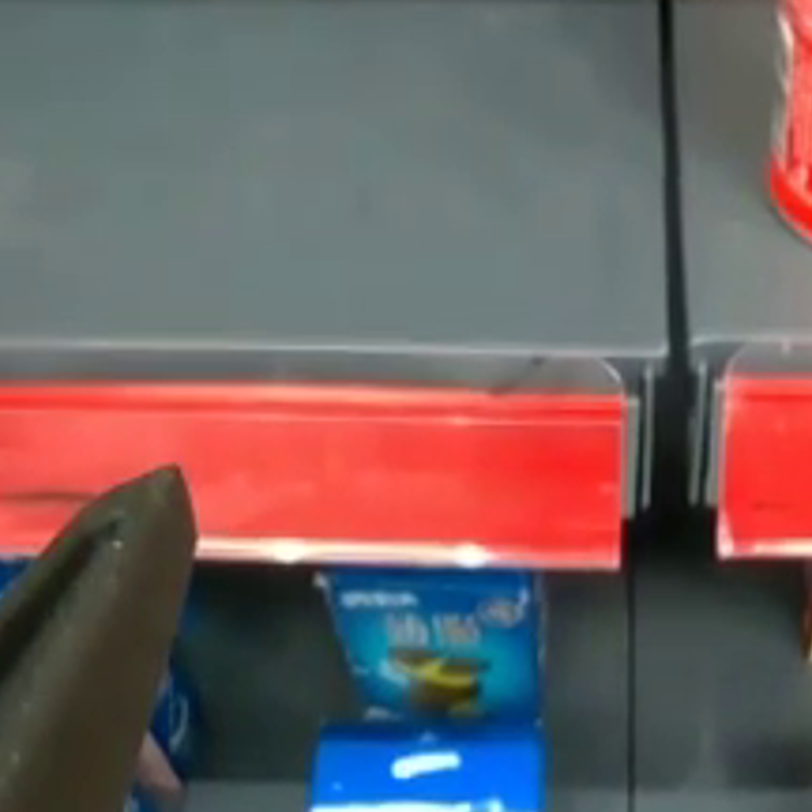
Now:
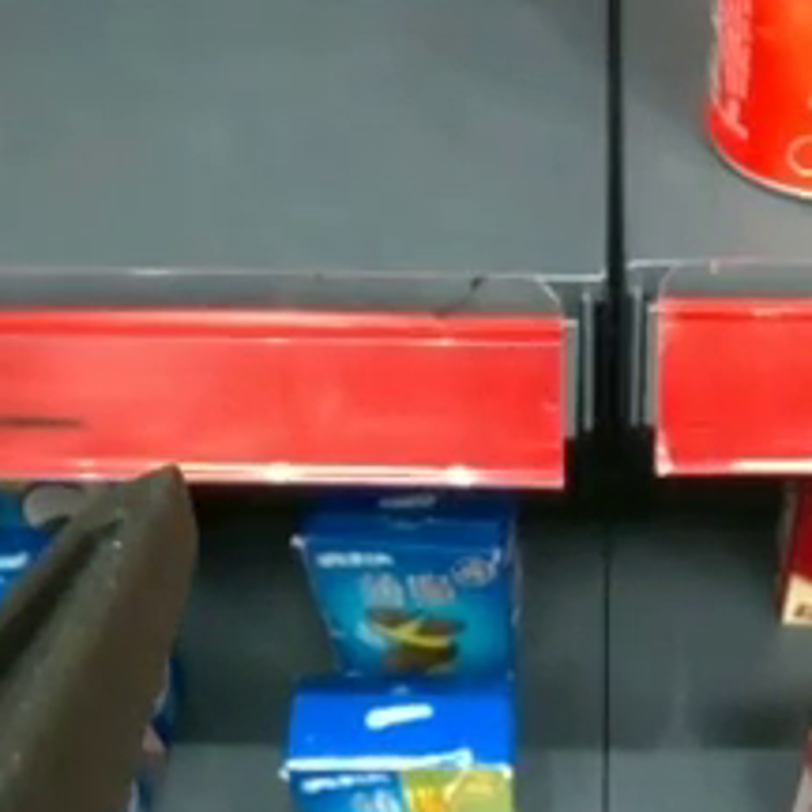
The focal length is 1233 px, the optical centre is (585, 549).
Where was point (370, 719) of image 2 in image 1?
[397, 768]
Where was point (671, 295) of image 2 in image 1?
[739, 374]
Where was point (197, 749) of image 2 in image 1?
[214, 789]
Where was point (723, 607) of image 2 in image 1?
[750, 645]
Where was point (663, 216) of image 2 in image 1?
[725, 284]
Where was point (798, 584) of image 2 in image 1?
out of view
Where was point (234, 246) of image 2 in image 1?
[277, 316]
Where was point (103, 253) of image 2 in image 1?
[139, 323]
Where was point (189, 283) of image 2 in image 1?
[230, 357]
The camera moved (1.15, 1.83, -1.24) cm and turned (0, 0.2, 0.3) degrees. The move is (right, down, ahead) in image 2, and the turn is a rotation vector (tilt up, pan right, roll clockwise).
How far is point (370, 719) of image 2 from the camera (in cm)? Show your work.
In image 1: (397, 768)
Lens distortion: small
With the camera's turn undone = (397, 768) rotated by (0, -0.2, -0.3) degrees = (394, 769)
Parallax in y = 769 - 719 = 50 px
Pixels from centre = 769 - 549 = 220 px
Depth = (focal length * move down - pixels from centre * move ahead) / parallax = (1233 * 1.83 - 220 * (-1.24)) / 50 = (2256.39 - (-272.8)) / 50 = 2529.19 / 50 = 50.6 cm
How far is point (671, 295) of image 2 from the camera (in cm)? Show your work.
In image 1: (739, 374)
Lens distortion: small
With the camera's turn undone = (739, 374) rotated by (0, -0.2, -0.3) degrees = (734, 373)
Parallax in y = 373 - 295 = 78 px
Pixels from centre = 373 - 549 = -176 px
Depth = (focal length * move down - pixels from centre * move ahead) / parallax = (1233 * 1.83 - (-176) * (-1.24)) / 78 = (2256.39 - 218.24) / 78 = 2038.15 / 78 = 26.1 cm
